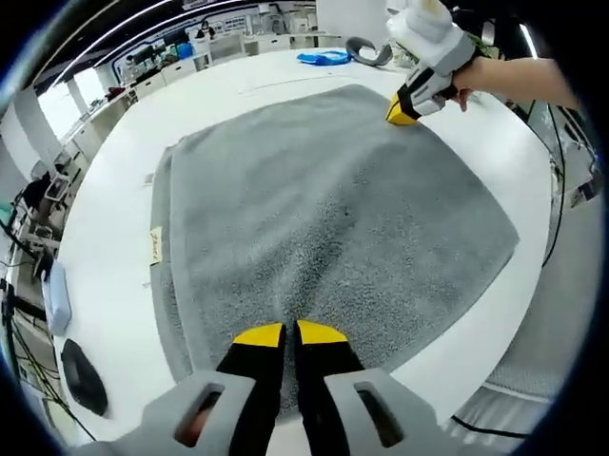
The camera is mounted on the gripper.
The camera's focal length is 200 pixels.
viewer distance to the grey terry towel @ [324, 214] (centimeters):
14.2
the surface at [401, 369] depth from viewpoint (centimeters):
9.9
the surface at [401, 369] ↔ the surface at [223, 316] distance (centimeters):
12.7
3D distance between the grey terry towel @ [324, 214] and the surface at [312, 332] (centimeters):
8.2
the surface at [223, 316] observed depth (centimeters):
11.9
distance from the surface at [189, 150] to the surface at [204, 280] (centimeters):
16.4
